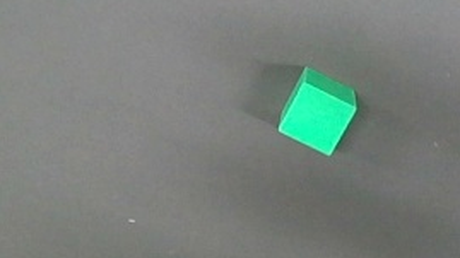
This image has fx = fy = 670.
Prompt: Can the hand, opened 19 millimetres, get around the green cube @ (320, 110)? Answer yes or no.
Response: No.

